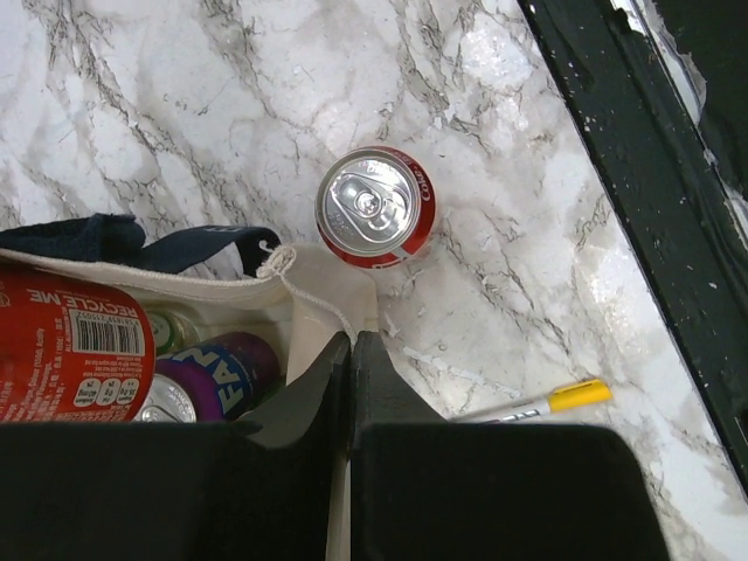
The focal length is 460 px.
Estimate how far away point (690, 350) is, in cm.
31.0
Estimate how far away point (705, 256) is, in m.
0.305
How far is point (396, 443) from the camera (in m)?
0.033
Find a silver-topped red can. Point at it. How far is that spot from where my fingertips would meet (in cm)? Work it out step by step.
Where the fingertips would meet: at (356, 343), depth ≈ 14.9 cm
Silver-topped red can: at (375, 210), depth ≈ 23.0 cm
Forward = object depth - fingertip depth = 23.0 - 14.9 = 8.1 cm
Right of the fingertips ≈ 0.6 cm
Down from the fingertips ≈ -5.6 cm
Straight-line distance = √(forward² + right² + down²) = √(8.1² + 0.6² + (-5.6)²) = 9.9 cm
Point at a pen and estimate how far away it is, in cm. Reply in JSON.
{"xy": [588, 392], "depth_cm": 31.3}
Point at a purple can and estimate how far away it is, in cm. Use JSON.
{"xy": [229, 371], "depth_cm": 28.9}
